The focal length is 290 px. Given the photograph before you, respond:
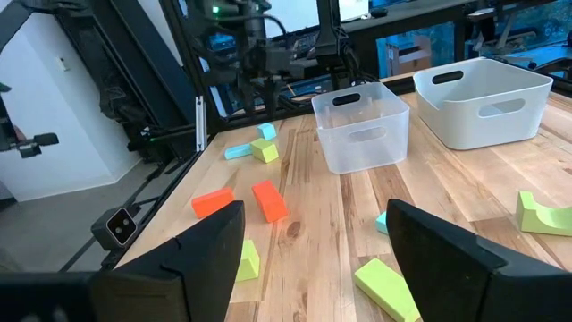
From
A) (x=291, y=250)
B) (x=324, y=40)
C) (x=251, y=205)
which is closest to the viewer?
(x=291, y=250)

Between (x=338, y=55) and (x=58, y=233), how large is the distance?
260.4 cm

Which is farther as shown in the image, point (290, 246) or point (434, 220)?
point (290, 246)

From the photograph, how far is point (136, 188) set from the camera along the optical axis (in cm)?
262.7

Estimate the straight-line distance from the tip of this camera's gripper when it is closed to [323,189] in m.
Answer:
0.334

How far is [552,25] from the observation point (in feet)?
9.499

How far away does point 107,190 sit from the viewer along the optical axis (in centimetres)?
274.9

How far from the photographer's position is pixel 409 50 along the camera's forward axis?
11.156 ft

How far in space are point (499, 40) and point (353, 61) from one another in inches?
109.58

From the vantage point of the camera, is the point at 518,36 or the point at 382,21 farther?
the point at 518,36

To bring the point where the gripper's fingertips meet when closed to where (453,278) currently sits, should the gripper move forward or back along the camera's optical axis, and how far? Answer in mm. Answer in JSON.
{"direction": "back", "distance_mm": 39}

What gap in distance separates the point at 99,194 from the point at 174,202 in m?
2.730

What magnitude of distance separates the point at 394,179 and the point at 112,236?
1.338 ft

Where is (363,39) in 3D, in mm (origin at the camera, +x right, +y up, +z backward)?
(249, 426, -1015)

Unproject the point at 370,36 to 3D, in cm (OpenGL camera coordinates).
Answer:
(27.4, 43.8, -101.2)

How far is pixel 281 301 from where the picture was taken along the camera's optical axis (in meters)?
0.284

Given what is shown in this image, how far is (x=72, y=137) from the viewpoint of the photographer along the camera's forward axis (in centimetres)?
261.7

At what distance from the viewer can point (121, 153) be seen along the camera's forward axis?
296.8 centimetres

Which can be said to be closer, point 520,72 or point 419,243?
point 419,243

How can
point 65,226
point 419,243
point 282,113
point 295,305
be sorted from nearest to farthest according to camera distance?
point 419,243, point 295,305, point 282,113, point 65,226

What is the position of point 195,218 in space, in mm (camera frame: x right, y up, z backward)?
(-152, -90, -454)

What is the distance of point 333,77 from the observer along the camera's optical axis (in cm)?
72.3

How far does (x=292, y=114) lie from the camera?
0.773m

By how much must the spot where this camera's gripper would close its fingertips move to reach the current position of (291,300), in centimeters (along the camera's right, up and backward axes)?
(-1.1, -11.8, -17.4)

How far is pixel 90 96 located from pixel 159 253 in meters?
3.283

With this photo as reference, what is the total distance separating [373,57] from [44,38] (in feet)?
8.973

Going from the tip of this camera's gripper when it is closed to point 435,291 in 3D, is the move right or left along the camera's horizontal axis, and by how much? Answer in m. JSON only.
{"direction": "right", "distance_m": 0.028}
